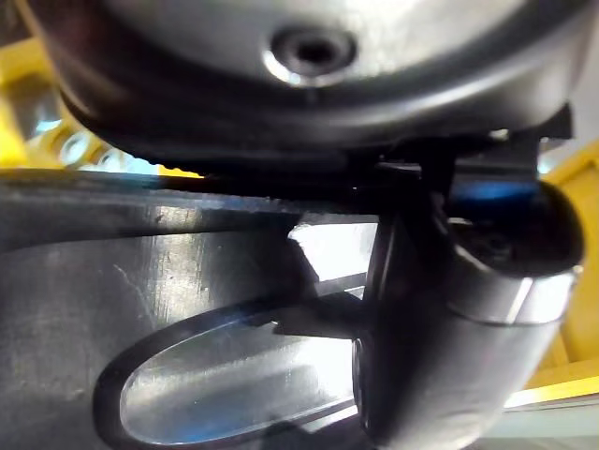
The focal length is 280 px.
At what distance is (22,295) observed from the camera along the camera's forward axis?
81 mm

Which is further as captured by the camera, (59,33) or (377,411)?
(377,411)

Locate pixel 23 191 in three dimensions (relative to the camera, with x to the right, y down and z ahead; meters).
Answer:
(-0.070, -0.012, 0.067)

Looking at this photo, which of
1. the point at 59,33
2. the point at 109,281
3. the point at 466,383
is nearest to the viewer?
the point at 59,33

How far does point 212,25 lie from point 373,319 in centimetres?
7.4

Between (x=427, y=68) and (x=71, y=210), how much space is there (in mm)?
87

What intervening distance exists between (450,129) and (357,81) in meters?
0.020

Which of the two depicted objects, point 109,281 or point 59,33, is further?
point 109,281

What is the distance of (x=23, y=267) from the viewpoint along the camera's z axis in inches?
3.06

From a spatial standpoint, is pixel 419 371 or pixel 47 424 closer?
pixel 419 371

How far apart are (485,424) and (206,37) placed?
0.327 ft

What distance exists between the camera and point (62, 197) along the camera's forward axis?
0.229 ft

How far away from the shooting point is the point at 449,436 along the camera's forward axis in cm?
7.1

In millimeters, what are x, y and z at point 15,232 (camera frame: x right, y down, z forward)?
(-77, -2, 72)

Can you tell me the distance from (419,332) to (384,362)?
0.061 ft

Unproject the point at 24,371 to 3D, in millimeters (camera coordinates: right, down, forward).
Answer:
(-91, 42, 86)

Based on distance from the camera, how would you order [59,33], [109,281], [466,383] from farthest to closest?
[109,281] → [466,383] → [59,33]

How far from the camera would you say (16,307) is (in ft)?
0.266

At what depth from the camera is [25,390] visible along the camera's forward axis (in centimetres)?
8.8

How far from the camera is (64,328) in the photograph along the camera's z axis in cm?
8.8

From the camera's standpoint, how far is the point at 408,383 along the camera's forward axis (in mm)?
69

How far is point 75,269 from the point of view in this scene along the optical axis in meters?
0.082

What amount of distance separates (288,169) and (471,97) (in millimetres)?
37
